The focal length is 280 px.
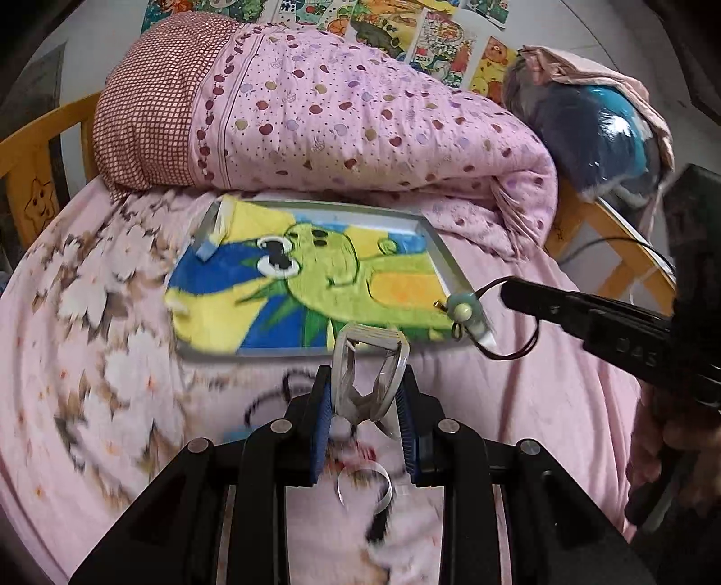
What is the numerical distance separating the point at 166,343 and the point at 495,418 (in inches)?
14.19

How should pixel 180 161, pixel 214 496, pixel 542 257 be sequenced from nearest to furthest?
pixel 214 496 < pixel 180 161 < pixel 542 257

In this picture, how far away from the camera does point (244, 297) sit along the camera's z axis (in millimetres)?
294

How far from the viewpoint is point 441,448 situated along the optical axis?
6.7cm

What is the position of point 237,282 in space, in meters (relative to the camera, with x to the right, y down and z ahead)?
(-0.147, -0.025, 0.305)

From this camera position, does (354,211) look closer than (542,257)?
Yes

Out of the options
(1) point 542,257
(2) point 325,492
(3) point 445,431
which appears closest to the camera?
(3) point 445,431

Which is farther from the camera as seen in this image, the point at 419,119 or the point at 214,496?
the point at 419,119

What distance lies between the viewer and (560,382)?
31.3 cm

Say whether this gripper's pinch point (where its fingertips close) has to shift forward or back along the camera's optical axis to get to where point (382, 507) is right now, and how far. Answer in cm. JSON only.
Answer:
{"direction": "forward", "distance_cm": 5.6}

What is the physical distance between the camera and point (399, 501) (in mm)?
192

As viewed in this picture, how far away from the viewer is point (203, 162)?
13.09 inches

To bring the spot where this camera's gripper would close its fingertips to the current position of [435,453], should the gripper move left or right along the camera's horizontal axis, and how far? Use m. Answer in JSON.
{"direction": "right", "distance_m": 0.020}

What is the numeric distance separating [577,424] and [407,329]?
28.6cm

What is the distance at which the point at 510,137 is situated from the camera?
0.356 metres

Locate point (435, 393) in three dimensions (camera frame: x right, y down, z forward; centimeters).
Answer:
(7.7, 9.5, 27.6)

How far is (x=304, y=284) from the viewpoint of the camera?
0.331 meters

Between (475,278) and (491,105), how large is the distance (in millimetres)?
383

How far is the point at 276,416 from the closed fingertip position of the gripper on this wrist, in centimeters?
13.0

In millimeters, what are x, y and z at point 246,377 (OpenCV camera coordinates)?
(-106, 68, 234)

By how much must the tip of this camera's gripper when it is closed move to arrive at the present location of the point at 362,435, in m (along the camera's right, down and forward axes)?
(0.001, 0.084, 0.099)

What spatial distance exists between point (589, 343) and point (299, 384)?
0.228 meters

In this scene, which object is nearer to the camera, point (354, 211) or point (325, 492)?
point (325, 492)

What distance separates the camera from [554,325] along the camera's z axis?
38.9 cm

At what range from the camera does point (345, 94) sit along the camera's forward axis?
0.332 meters

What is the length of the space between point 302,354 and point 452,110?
1.434ft

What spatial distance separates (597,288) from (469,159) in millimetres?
404
